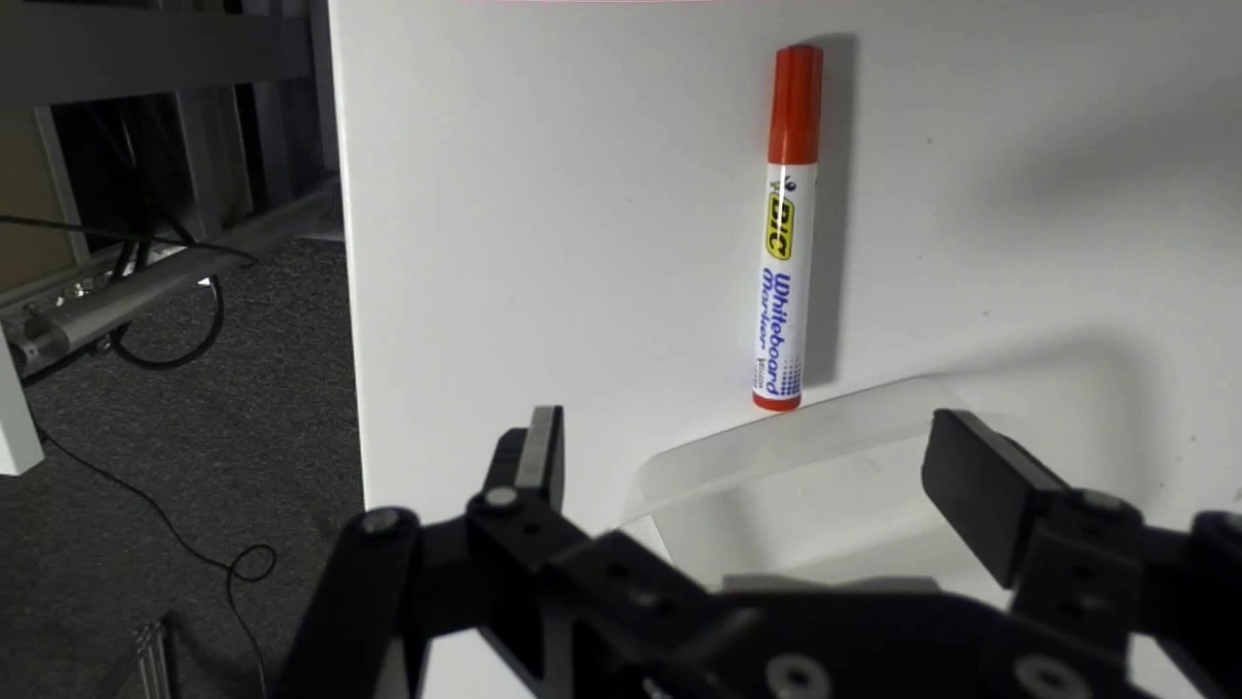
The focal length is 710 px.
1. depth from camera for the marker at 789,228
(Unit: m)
0.255 meters
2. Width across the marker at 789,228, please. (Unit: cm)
1.7 centimeters
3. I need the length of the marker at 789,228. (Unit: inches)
5.3 inches
